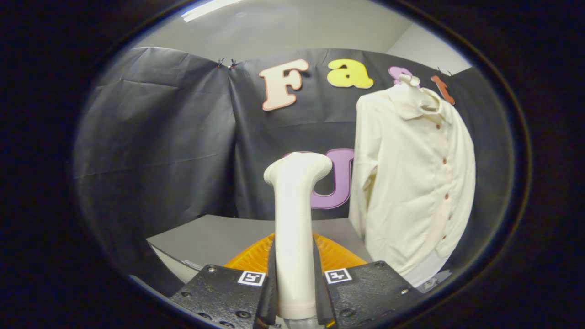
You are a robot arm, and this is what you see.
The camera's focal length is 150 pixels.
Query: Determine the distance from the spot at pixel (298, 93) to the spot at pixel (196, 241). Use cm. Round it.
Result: Approximately 78 cm
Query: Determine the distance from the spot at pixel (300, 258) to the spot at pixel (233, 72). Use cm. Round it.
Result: Approximately 105 cm
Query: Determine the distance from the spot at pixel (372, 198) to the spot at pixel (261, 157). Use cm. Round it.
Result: Approximately 54 cm
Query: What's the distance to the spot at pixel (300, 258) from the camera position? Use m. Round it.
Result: Approximately 0.10 m
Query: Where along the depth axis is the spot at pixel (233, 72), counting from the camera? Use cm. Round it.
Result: Approximately 68 cm
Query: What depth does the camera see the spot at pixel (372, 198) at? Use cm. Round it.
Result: Approximately 27 cm
